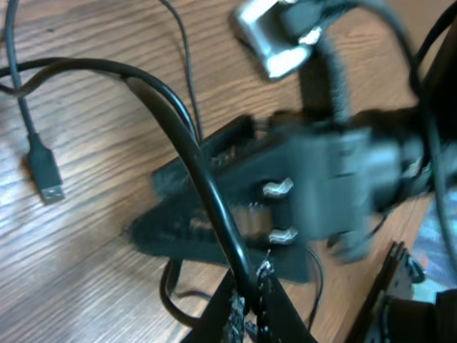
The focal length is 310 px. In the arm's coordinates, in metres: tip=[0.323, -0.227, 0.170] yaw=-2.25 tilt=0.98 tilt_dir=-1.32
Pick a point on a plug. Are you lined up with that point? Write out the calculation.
Plug: pixel (40, 158)
Spot straight below the gripper: (87, 267)
Error right in the picture ≈ -0.042 m
Error up in the picture ≈ 0.073 m
Picture right, in the arm's axes = (cos(yaw), sin(yaw)) = (cos(-2.25), sin(-2.25)) = (-0.628, -0.778)
Picture up, in the arm's axes = (-sin(yaw), cos(yaw)) = (0.778, -0.628)
Move = error right × picture right + error up × picture up = -0.042 × (-0.628, -0.778) + 0.073 × (0.778, -0.628) = (0.083, -0.013) m
New position = tip + move = (0.323, -0.227) + (0.083, -0.013) = (0.406, -0.240) m
Distance to move = √(0.083² + (-0.013)²) = 0.084 m
Lined up (within 0.02 m)? 0.084 ≥ 0.02, so no
